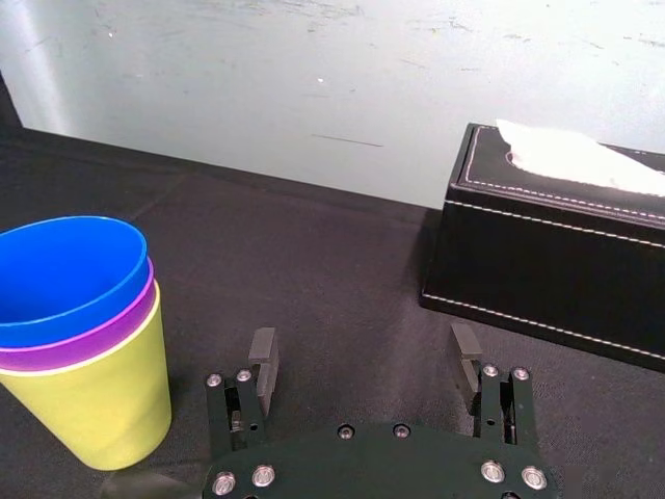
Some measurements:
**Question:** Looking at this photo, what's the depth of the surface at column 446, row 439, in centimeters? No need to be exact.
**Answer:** Estimated at 12 cm.

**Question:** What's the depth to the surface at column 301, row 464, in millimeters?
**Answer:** Approximately 114 mm.

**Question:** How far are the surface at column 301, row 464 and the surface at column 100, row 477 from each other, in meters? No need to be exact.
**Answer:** About 0.13 m, straight-line.

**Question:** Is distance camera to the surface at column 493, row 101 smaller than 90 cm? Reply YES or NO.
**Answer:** YES

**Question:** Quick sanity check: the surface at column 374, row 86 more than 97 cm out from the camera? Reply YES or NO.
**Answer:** NO

